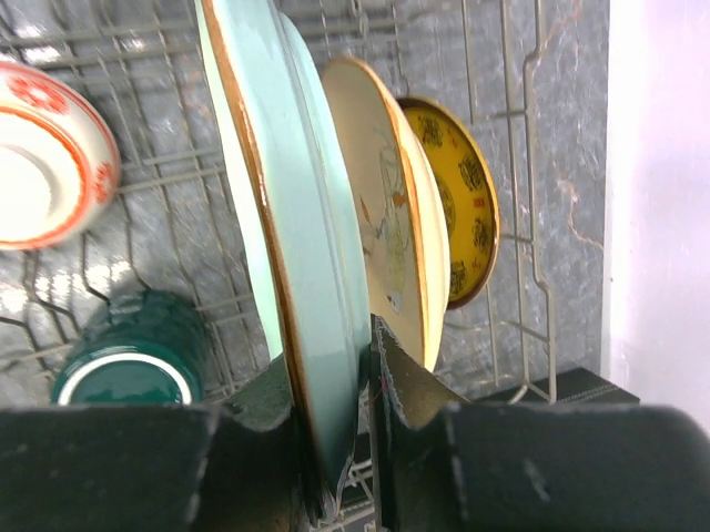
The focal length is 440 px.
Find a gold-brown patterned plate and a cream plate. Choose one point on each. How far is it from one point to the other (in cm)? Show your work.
Gold-brown patterned plate: at (460, 211), depth ≈ 28.6 cm
Cream plate: at (395, 223), depth ≈ 25.0 cm
Offset in the image plane ≈ 4.8 cm
Depth offset = 28.6 - 25.0 = 3.6 cm
Total distance = √(offset in the image plane² + depth offset²) = √(4.8² + 3.6²) = 6.0 cm
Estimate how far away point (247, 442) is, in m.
0.04
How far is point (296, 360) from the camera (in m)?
0.08
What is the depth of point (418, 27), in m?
0.35
